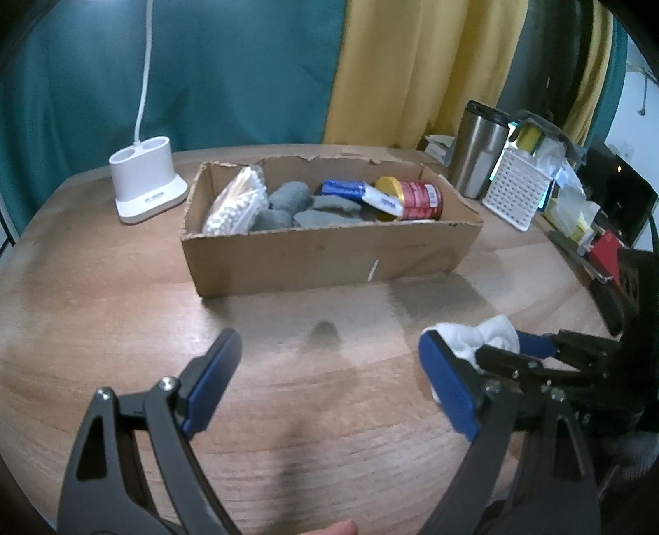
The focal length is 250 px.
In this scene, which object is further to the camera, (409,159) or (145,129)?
(409,159)

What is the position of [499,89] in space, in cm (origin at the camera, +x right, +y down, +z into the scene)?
(42.0, -43.2, 38.5)

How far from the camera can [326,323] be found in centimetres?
19.0

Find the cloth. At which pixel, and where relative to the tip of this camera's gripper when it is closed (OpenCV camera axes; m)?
(482, 333), offset (0.121, 0.017, 0.035)

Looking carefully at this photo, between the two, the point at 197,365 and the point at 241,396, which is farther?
the point at 241,396

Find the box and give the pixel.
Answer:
(329, 254)

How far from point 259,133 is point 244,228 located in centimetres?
35.1

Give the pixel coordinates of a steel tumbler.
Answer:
(478, 149)

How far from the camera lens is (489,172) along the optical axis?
1.133 feet

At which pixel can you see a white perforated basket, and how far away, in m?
(515, 194), 0.319 m

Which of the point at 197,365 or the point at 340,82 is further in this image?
the point at 340,82

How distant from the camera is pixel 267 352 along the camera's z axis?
16.7 centimetres

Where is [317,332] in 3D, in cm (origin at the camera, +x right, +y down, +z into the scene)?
(-0.7, 4.9, 18.4)

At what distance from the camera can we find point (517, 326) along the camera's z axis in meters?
0.206

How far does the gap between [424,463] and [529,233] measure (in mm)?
422

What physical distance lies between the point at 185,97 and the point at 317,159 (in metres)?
0.313

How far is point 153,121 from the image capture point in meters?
0.328

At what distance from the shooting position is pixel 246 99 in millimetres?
363

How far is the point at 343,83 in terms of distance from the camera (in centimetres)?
37.6

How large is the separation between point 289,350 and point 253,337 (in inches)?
1.11

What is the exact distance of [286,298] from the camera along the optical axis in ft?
0.662

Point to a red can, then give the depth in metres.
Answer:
(416, 197), 0.246 metres
